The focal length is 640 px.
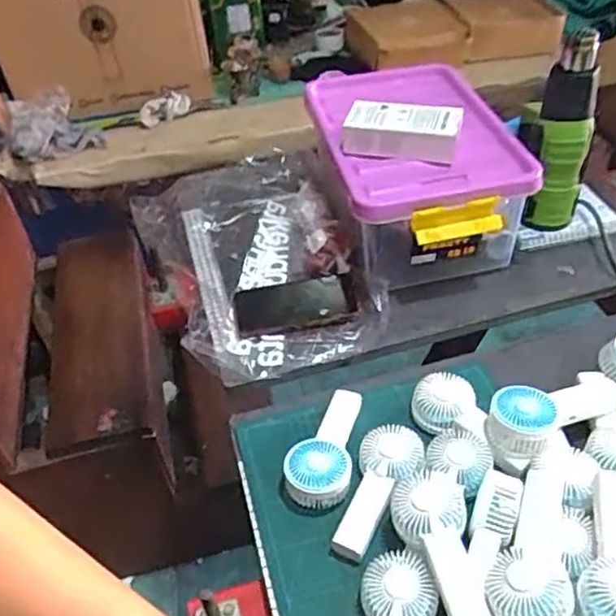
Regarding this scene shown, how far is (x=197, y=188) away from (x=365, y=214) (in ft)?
1.443

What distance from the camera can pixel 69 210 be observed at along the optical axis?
5.477ft

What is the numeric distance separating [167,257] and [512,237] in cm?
49.6

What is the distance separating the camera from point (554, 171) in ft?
2.781

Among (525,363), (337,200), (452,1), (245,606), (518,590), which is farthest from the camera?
(452,1)

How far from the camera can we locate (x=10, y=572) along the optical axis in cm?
36.9

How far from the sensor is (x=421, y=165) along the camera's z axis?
0.809m

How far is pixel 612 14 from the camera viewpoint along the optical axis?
1939 mm

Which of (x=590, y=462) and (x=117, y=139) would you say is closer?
(x=590, y=462)

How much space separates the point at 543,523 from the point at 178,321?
0.581m

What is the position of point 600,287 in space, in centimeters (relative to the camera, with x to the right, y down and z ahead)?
(38.7, -2.7, 85.2)

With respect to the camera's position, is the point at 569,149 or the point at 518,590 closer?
the point at 518,590

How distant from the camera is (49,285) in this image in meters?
1.782

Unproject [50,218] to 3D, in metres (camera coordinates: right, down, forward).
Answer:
(-0.654, -0.228, 1.633)

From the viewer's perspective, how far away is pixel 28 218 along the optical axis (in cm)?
165.2

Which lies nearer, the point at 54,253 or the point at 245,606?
the point at 245,606

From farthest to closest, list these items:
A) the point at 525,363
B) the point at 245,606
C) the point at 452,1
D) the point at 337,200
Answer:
the point at 452,1
the point at 337,200
the point at 525,363
the point at 245,606

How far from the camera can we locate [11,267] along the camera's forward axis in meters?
1.604

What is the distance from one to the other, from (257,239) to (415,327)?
0.293 m

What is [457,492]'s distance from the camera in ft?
1.936

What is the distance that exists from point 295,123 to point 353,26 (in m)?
0.485

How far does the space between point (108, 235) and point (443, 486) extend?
128.7 cm

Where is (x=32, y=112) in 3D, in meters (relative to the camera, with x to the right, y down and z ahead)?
(-0.711, -0.503, 1.659)
